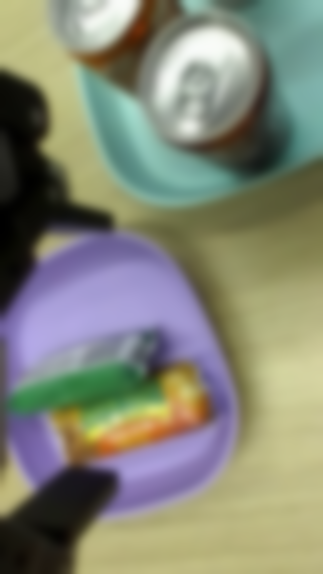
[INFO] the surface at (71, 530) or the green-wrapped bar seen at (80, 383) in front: The surface at (71, 530)
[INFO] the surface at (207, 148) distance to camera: 19.6 cm
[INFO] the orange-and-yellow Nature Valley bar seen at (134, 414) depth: 28.8 cm
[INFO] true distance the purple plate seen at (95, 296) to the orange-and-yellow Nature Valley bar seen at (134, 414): 9.7 cm
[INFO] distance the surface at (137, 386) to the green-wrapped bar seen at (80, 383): 3.8 cm
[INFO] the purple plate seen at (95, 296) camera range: 33.7 cm
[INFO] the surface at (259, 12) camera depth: 27.9 cm
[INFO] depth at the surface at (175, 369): 29.3 cm
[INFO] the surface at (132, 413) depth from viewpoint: 28.8 cm
